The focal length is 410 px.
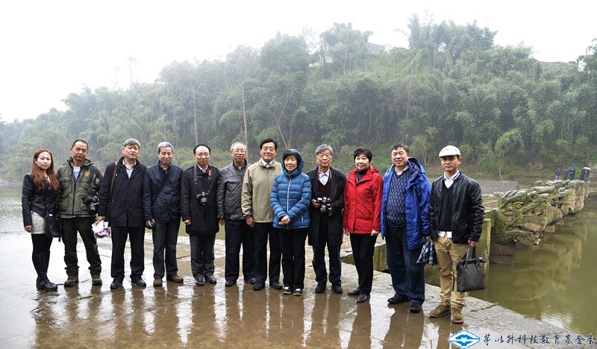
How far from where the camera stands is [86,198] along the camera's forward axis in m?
3.79

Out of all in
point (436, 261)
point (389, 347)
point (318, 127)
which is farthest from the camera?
point (318, 127)

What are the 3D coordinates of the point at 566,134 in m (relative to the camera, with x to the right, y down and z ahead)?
(16.14, -2.41, 24.78)

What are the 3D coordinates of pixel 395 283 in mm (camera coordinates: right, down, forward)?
(841, 952, 3576)

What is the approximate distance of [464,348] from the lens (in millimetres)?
2510

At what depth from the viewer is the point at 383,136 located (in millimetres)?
29312

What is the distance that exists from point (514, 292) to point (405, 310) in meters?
4.75

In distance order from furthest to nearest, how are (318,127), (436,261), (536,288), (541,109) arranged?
1. (318,127)
2. (541,109)
3. (536,288)
4. (436,261)

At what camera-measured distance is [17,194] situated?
24.0 metres

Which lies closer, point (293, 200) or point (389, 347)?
point (389, 347)

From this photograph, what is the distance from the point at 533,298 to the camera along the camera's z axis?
22.1ft

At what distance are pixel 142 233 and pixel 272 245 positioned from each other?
129 centimetres

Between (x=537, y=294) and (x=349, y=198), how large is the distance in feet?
17.1

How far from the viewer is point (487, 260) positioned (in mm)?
7480

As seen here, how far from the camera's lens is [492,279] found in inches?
305

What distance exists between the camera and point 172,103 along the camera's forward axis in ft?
102

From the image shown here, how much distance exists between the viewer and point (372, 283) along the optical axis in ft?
12.4

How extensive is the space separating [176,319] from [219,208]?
1200mm

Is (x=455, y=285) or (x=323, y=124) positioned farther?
(x=323, y=124)

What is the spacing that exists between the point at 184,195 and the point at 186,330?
1.43 metres

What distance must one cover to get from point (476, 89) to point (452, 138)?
335cm

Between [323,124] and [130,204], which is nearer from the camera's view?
[130,204]

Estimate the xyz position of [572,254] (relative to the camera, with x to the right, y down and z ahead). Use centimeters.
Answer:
(658, 193, 988)
